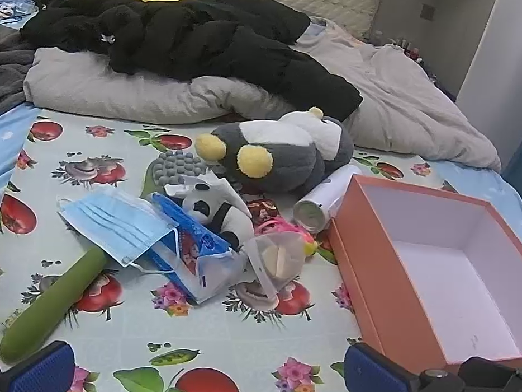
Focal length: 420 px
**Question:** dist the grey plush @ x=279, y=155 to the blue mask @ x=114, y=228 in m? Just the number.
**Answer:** 0.276

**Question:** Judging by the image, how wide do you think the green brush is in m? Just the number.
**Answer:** 0.038

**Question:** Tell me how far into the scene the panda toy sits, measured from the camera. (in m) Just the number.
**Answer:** 0.572

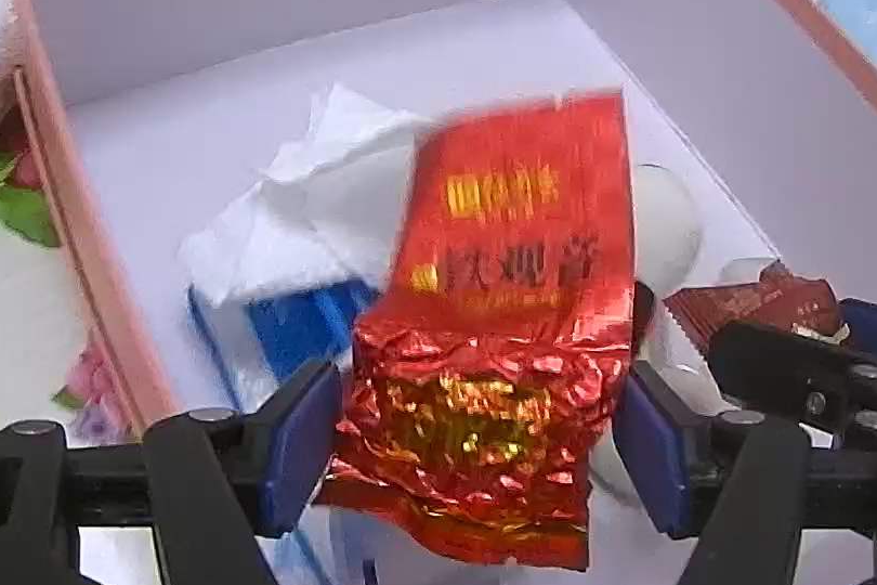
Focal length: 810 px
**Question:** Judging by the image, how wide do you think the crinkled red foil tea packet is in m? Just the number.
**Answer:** 0.049

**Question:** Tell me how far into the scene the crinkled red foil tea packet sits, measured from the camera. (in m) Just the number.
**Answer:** 0.141

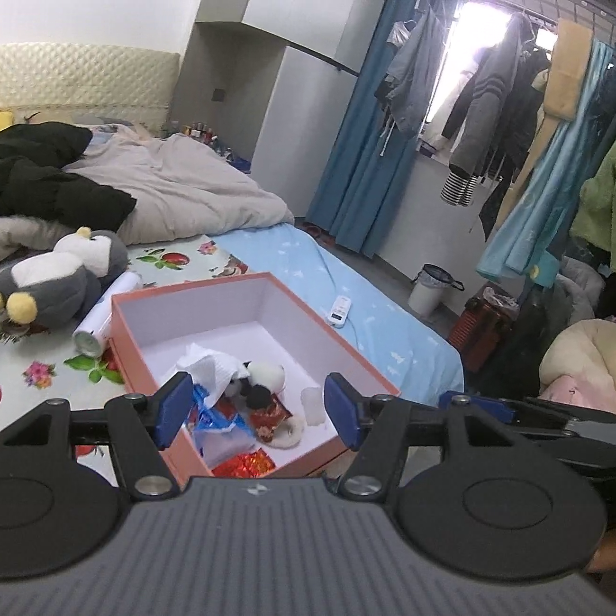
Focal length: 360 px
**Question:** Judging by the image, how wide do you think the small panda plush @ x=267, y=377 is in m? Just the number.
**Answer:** 0.058

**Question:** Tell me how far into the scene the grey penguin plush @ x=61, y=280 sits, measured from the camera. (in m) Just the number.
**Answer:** 0.520

